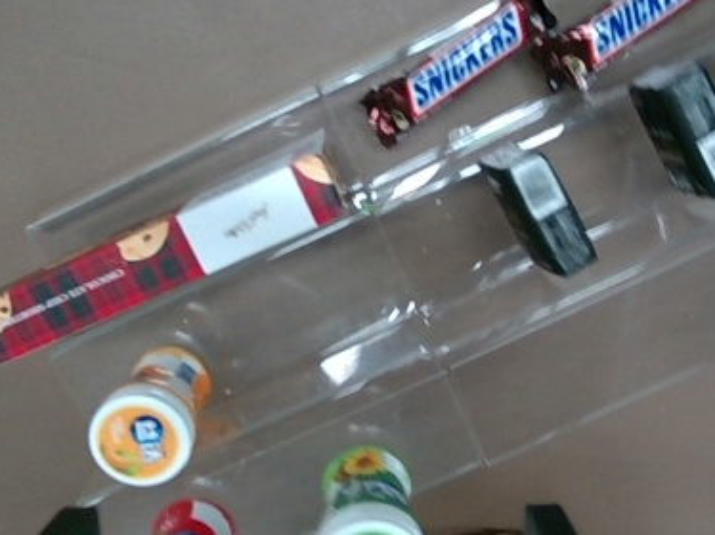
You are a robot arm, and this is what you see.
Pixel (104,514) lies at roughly 47.7 cm from the camera.
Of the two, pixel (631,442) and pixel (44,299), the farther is pixel (631,442).
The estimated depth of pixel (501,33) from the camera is 47.0 cm.
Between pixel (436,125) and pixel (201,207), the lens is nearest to pixel (201,207).
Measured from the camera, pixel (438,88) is 47.8 cm away.
